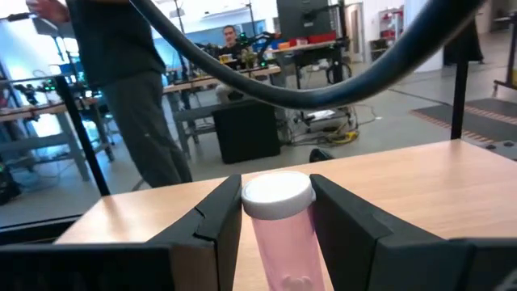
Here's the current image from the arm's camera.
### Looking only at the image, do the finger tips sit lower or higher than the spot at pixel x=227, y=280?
higher

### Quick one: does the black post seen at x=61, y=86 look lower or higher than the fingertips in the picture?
higher

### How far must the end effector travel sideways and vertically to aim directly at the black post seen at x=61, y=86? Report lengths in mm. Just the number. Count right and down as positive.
(-193, -20)

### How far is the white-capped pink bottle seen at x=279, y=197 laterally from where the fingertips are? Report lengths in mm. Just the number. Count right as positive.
-3

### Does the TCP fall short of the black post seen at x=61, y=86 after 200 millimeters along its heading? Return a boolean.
false

